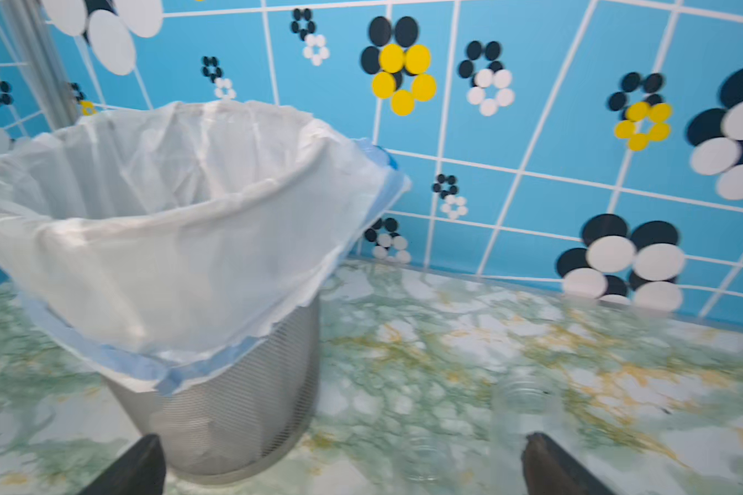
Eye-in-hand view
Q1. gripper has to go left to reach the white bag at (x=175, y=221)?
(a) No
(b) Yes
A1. (b) Yes

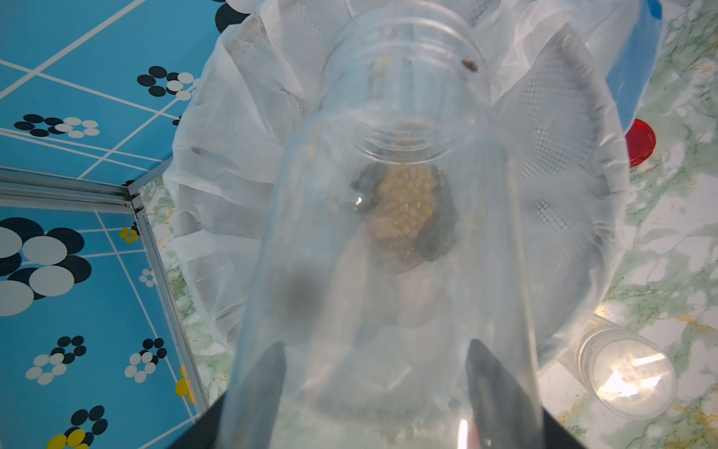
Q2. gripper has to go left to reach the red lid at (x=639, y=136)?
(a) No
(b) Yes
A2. (a) No

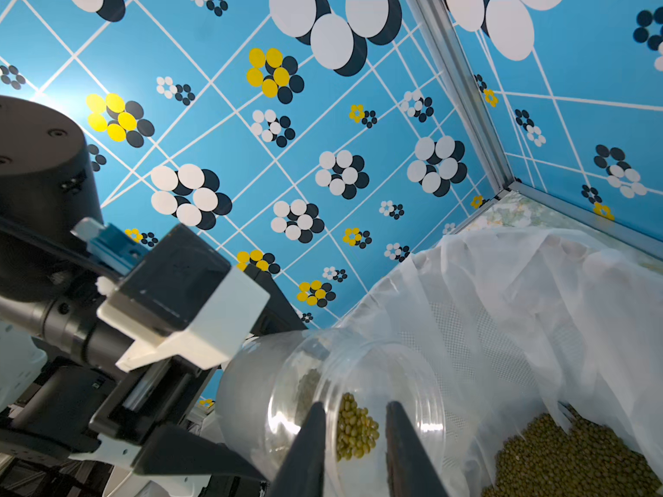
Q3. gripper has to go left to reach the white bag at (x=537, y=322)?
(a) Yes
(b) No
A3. (b) No

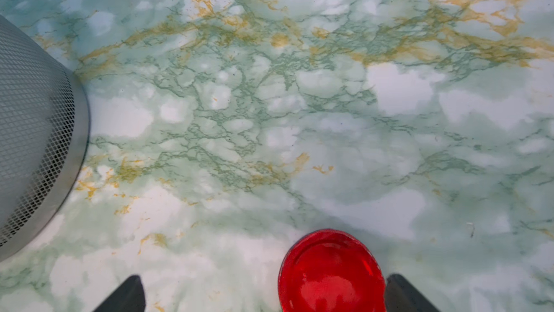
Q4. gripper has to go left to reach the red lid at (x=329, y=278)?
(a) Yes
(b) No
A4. (b) No

